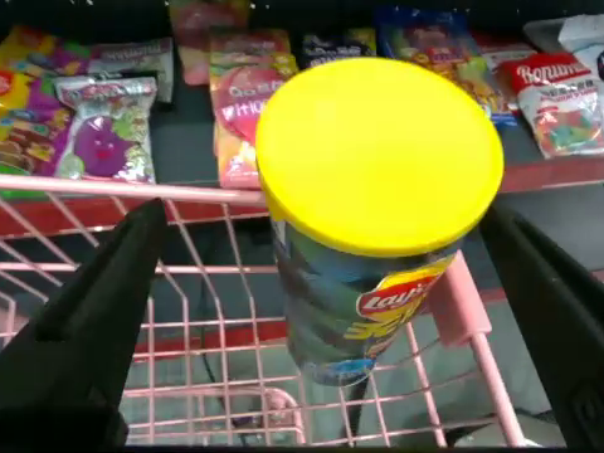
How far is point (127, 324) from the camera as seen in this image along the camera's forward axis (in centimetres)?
9.8

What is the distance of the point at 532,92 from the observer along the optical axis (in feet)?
1.945

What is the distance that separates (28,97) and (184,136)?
0.199 m

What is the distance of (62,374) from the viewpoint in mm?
72

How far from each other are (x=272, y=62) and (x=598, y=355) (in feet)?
1.765

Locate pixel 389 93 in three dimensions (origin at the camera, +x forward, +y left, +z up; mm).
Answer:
(126, -27, 41)

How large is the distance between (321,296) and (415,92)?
0.072 metres

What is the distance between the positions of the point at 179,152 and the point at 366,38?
323mm

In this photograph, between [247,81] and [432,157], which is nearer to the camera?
[432,157]

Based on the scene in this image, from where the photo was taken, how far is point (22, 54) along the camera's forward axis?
531 millimetres

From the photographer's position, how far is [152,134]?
1.673 feet

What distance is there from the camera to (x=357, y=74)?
0.428 ft

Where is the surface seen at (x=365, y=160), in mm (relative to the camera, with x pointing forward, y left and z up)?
(113, -18, 18)

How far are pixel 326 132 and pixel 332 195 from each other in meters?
0.021

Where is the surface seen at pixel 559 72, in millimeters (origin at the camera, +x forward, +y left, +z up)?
(612, -384, 230)

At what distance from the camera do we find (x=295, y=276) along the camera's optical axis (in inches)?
5.42

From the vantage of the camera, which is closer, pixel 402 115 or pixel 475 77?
pixel 402 115

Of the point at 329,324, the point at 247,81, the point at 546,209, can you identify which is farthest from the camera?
the point at 546,209

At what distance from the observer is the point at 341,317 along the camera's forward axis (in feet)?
0.489

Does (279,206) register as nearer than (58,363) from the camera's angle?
No

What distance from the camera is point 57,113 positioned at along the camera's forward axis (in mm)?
490

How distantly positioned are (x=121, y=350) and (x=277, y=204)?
0.052m

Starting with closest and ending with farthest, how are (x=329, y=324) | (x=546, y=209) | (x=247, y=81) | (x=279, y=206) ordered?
1. (x=279, y=206)
2. (x=329, y=324)
3. (x=247, y=81)
4. (x=546, y=209)
